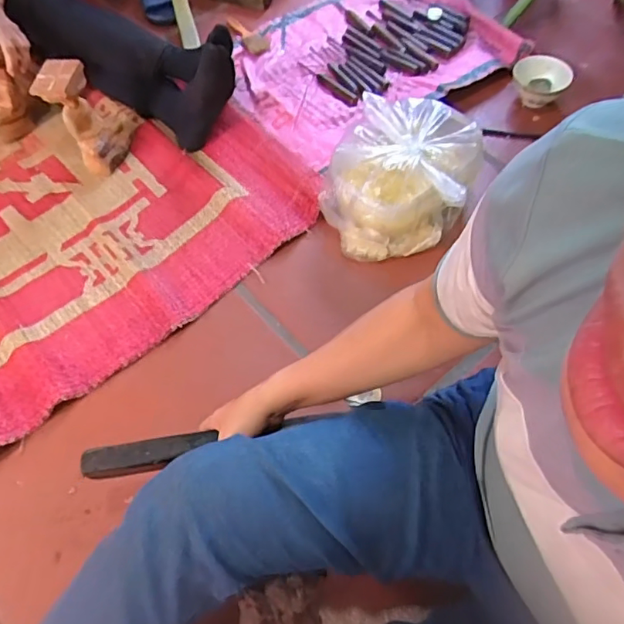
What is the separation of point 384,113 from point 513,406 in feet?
2.156

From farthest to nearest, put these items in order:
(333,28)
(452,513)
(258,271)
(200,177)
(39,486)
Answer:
(333,28), (200,177), (258,271), (39,486), (452,513)

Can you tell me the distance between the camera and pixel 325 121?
104.5 centimetres

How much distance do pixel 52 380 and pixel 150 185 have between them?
1.338ft

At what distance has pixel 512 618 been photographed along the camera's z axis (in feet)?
1.445

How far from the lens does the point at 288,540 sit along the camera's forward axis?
1.481 feet

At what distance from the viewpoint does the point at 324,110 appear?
1.061 m

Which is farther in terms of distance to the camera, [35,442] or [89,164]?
[89,164]

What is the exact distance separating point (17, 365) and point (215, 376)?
0.313 m

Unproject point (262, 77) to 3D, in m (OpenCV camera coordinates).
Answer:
(-0.105, -0.492, 1.122)

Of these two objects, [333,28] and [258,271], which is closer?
[258,271]

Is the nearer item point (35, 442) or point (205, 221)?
point (35, 442)

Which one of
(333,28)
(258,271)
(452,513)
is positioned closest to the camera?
(452,513)

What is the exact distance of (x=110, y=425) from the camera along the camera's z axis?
758mm

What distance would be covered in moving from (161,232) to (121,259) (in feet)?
0.276

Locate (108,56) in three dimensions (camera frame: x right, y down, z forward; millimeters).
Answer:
(-402, -505, 1057)

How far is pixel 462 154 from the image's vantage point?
83.0 centimetres

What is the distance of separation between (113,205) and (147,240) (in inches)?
4.44

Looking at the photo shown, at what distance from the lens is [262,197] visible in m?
0.964

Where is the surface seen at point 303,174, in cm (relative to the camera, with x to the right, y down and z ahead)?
(-1.6, -24.5, 95.6)

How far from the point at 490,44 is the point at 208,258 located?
0.736m

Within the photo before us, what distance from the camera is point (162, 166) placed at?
3.328 ft

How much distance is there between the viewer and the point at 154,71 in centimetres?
105.7
